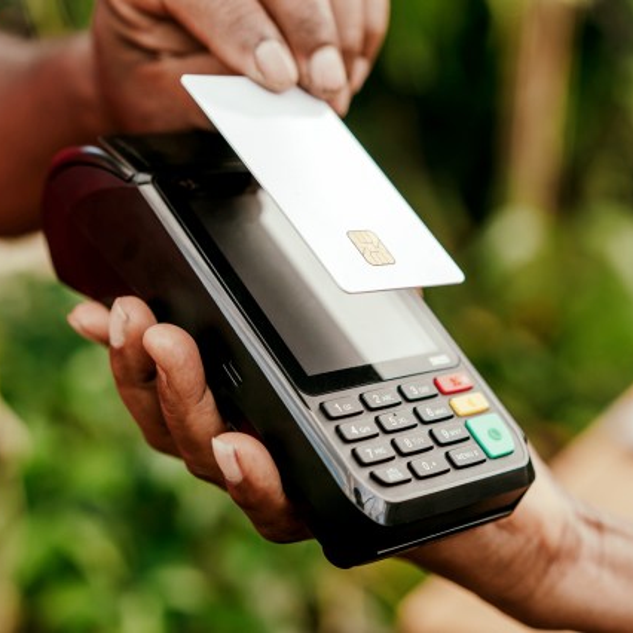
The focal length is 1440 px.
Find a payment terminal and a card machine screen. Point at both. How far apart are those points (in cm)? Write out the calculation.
Payment terminal: at (293, 342), depth ≈ 40.3 cm
Card machine screen: at (315, 297), depth ≈ 42.3 cm
Offset across the image ≈ 1.4 cm
Depth offset = 42.3 - 40.3 = 2.0 cm
Straight-line distance = sqrt(offset across the image^2 + depth offset^2) = sqrt(1.4^2 + 2.0^2) = 2.4 cm
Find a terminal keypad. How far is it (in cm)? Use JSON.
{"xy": [419, 428], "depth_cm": 40.3}
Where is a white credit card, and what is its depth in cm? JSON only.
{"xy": [324, 184], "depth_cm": 40.3}
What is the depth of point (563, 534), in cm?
46.3
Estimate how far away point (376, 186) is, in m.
0.416
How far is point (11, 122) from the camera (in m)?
0.562
